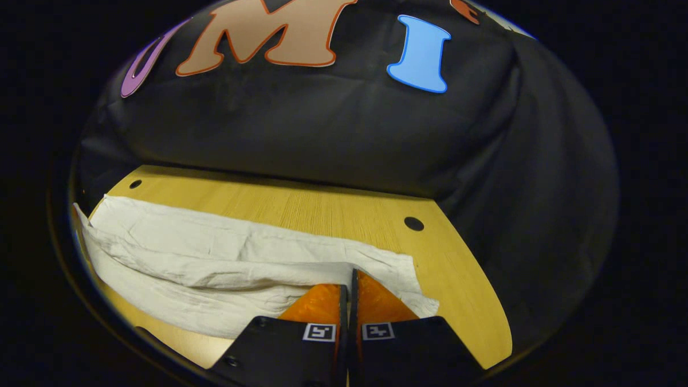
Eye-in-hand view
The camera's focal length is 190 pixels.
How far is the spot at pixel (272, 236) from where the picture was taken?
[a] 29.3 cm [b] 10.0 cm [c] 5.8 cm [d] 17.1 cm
[a]
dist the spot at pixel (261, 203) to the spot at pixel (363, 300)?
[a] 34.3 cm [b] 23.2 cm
[a]
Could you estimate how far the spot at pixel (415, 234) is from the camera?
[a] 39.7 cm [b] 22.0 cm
[a]
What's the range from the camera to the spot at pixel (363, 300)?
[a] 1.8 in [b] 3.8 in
[b]
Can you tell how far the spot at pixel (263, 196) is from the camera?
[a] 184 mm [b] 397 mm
[b]
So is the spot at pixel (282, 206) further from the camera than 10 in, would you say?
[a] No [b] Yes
[b]
